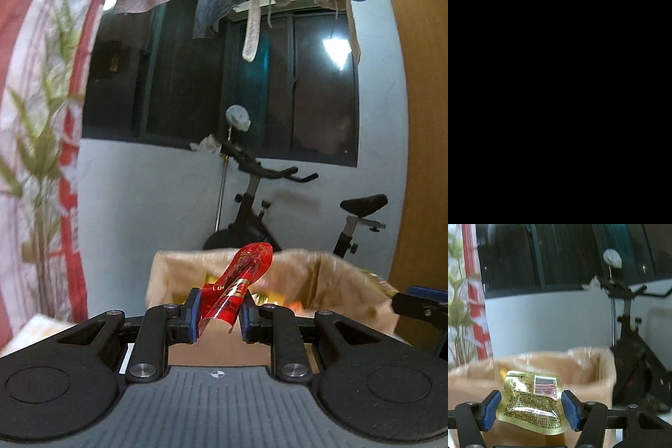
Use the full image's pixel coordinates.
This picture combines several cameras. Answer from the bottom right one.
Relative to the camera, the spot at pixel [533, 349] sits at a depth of 1.4 meters.
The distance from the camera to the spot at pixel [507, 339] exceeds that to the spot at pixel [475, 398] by 1.0 meters.
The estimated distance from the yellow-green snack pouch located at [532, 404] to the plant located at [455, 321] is 0.8 meters.
